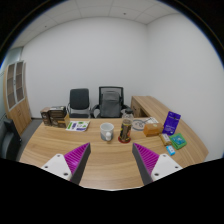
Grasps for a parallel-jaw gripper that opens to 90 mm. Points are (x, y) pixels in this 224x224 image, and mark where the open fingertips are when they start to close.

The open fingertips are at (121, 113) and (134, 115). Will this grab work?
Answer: Yes

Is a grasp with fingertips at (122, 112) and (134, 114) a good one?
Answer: Yes

